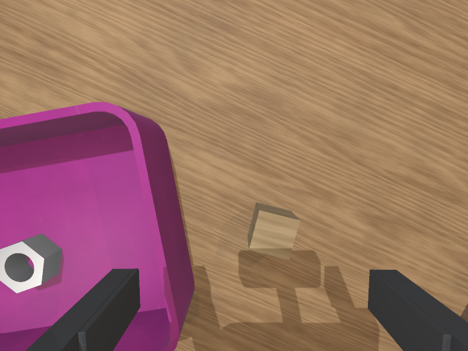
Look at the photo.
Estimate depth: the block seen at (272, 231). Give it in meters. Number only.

0.185

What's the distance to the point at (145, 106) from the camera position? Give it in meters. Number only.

0.210

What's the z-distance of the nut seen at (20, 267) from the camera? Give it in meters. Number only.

0.212

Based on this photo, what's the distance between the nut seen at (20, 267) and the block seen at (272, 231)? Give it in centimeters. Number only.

21.8

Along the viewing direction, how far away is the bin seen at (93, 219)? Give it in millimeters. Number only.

216

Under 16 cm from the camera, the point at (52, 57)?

No

